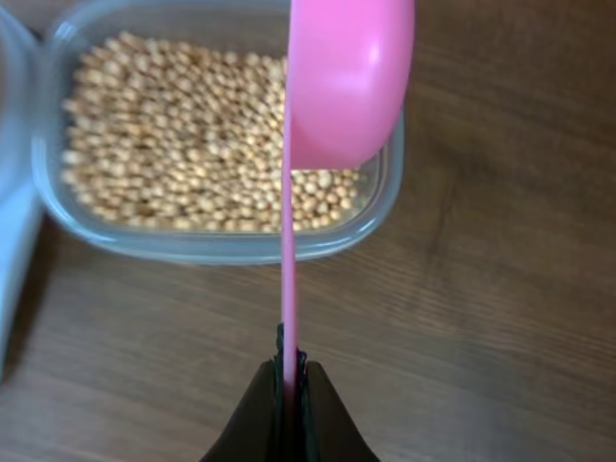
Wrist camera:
Along the camera's viewing axis, the surface at column 45, row 154 is 17.4 centimeters out.
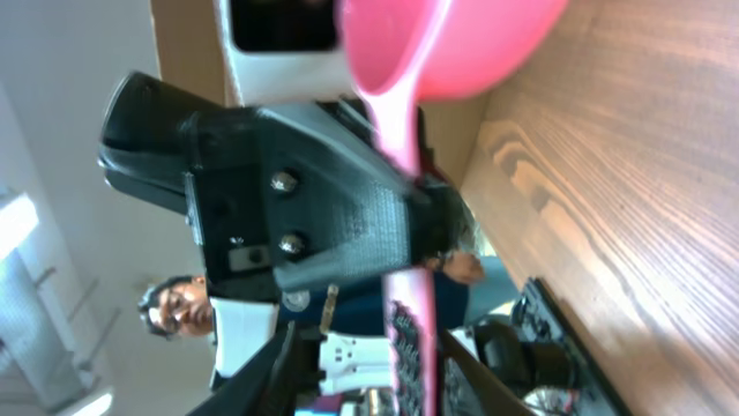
Along the camera's viewing axis, the surface at column 282, row 56 is 13.8 centimeters out.
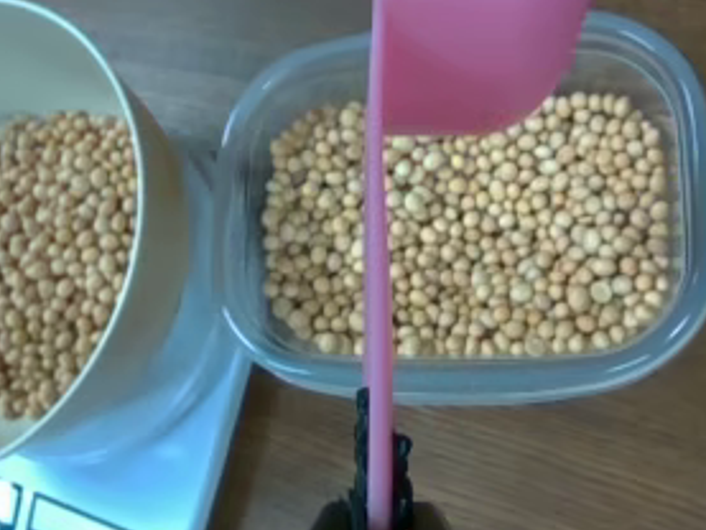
Along the camera's viewing axis, the surface at column 21, row 16 is 29.1 centimeters out.
